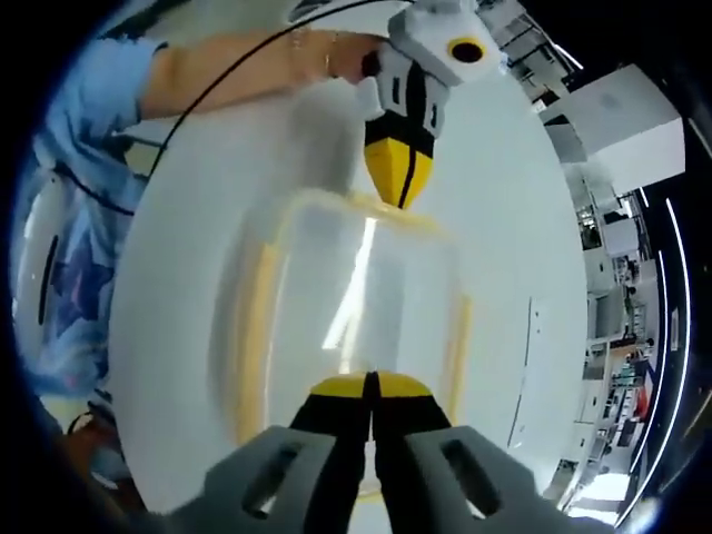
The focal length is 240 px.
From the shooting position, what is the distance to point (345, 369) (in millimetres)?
195

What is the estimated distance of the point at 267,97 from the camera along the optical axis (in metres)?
0.205

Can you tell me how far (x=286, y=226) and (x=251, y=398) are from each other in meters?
0.152

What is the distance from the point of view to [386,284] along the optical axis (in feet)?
0.750

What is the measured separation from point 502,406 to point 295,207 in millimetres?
404

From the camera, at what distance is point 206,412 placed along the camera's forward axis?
133mm

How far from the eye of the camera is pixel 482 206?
0.328 metres

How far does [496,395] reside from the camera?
282 mm

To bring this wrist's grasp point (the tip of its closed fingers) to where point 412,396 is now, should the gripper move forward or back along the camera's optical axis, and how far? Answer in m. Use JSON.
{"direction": "back", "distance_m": 0.043}

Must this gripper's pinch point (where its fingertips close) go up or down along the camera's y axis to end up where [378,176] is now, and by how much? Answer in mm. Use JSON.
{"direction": "up", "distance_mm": 118}

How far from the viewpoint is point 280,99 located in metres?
0.212

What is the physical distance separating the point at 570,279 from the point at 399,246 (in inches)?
25.29

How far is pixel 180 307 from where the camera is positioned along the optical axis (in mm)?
143

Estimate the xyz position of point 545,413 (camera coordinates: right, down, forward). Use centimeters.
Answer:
(43.1, 35.0, 36.8)

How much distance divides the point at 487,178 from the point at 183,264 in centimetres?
44.9

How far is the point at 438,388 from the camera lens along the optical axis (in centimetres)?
23.6

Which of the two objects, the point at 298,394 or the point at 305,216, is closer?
the point at 298,394

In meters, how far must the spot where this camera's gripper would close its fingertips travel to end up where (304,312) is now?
0.093

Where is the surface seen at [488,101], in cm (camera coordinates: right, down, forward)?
(35.1, -49.6, 48.8)

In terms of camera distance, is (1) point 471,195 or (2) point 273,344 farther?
(1) point 471,195

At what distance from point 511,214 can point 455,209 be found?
16.8 centimetres

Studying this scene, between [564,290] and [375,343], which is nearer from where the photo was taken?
[375,343]

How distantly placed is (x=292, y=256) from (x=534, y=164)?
2.430ft

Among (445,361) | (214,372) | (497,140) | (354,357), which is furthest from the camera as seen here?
(497,140)

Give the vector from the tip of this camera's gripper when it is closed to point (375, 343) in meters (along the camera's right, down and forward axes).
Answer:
(-0.006, 0.013, 0.085)

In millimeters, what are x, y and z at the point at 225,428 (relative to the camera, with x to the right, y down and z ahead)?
(-123, 135, 137)

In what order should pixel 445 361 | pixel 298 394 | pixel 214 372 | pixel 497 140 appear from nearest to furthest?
pixel 214 372, pixel 298 394, pixel 445 361, pixel 497 140
